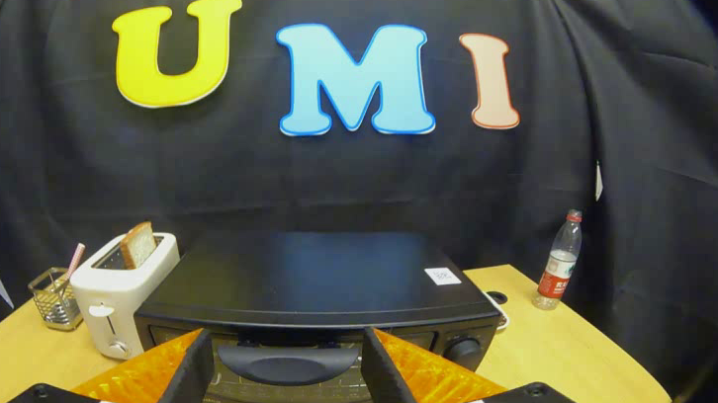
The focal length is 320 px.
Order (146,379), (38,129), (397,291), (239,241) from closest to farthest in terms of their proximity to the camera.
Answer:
(146,379) → (397,291) → (239,241) → (38,129)

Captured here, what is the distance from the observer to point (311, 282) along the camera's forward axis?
275mm

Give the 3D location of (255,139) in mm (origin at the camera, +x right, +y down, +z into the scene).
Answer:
(-219, -155, 649)

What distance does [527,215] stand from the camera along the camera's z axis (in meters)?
0.845

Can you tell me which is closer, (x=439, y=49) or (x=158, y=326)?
(x=158, y=326)

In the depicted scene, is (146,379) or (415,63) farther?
(415,63)

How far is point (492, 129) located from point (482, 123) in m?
0.039

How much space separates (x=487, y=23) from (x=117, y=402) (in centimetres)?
106.2

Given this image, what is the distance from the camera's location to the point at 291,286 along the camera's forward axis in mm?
266

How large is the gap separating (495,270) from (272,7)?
2.993 ft

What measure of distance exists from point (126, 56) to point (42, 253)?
651mm

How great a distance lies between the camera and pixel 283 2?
1.987ft

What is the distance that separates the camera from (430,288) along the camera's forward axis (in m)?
0.275

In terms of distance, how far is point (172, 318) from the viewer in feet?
0.626

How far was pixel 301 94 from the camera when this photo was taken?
0.655 meters

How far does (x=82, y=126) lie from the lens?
520 mm

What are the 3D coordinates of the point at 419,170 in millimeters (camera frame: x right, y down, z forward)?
(147, -84, 752)
